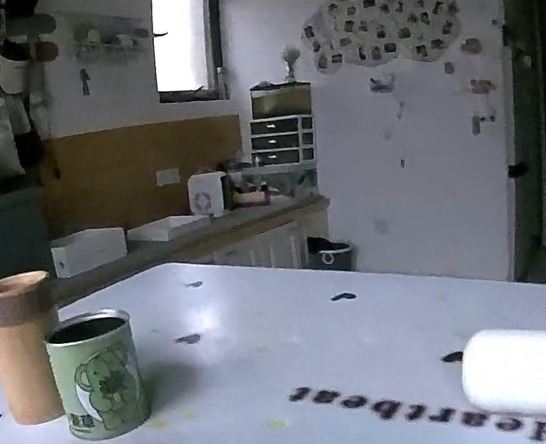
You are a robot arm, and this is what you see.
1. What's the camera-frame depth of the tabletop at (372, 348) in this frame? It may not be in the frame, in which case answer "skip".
about 0.49 m
